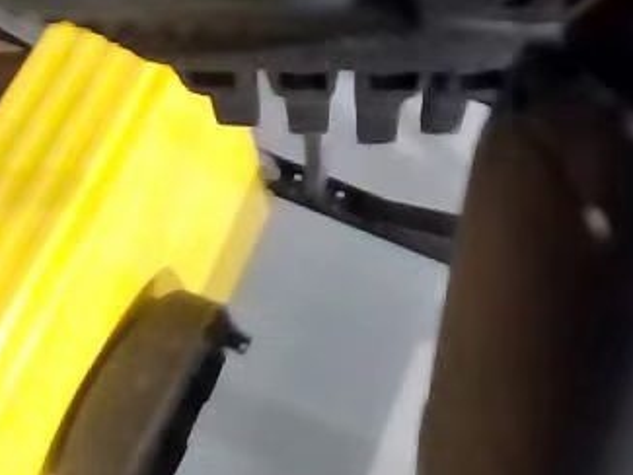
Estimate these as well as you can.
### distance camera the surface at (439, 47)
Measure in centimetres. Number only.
6.5

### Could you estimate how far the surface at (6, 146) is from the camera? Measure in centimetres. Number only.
22.8

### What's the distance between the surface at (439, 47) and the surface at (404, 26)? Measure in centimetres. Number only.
0.9

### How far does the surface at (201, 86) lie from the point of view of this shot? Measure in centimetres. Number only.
10.6

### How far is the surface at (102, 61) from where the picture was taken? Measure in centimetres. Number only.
23.3

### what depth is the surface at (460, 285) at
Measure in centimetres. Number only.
6.6

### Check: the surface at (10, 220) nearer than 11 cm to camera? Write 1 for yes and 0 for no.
0

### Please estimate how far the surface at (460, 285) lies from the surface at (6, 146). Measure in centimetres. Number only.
21.6

